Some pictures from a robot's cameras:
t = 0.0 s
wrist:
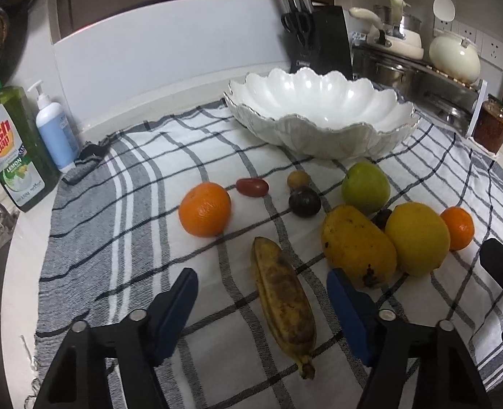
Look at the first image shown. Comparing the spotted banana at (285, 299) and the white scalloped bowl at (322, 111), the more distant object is the white scalloped bowl.
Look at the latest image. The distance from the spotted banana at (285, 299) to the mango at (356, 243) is 6.1 centimetres.
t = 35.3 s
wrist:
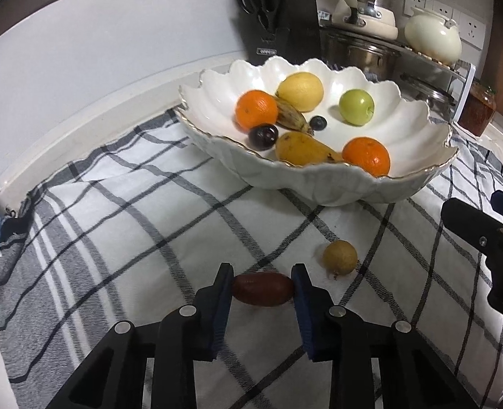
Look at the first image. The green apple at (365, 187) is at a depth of 17.5 centimetres.
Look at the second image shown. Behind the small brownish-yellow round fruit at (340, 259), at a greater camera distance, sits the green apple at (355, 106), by 10.8 centimetres.
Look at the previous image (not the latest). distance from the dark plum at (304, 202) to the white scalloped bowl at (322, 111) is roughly 24.9 centimetres
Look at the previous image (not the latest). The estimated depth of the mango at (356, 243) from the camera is 13.8 centimetres.
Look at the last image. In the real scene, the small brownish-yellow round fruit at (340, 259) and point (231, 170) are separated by 9.2 centimetres, point to point.
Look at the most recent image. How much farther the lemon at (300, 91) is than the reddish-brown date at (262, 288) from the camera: 14.0 centimetres.
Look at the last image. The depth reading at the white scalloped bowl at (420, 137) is 19.3 centimetres.
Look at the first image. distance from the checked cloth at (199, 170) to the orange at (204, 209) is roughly 10.9 centimetres
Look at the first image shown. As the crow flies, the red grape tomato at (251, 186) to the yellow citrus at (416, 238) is 15.5 centimetres.
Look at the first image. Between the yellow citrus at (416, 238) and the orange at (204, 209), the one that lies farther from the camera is the orange.
